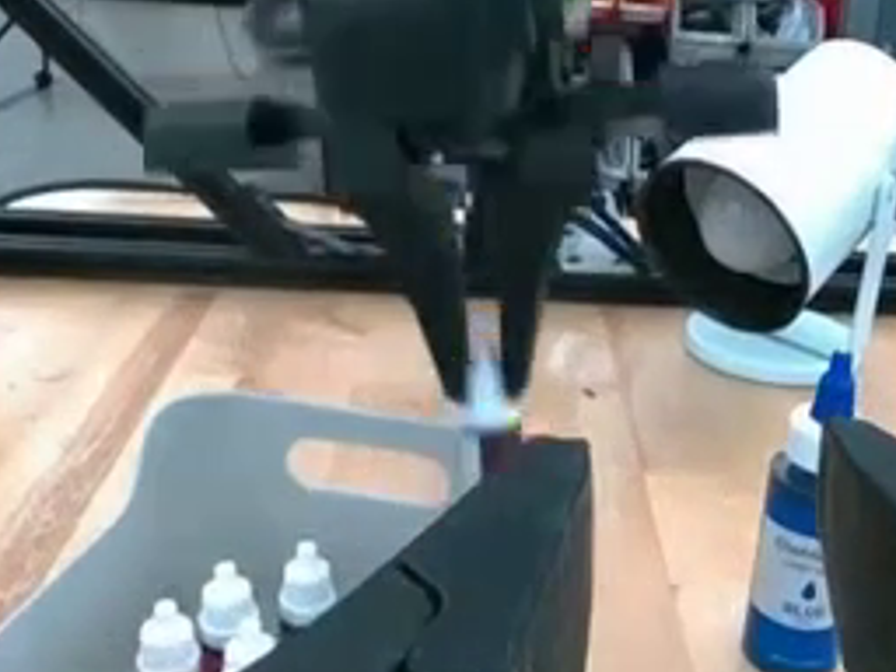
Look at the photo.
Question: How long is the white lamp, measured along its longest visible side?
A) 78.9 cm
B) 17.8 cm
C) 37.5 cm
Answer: B)

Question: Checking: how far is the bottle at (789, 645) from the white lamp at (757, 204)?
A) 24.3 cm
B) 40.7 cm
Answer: A)

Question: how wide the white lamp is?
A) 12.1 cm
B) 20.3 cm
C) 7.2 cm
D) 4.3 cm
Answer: A)

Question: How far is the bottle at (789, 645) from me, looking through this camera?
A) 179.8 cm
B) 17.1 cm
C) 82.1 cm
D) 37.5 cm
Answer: D)

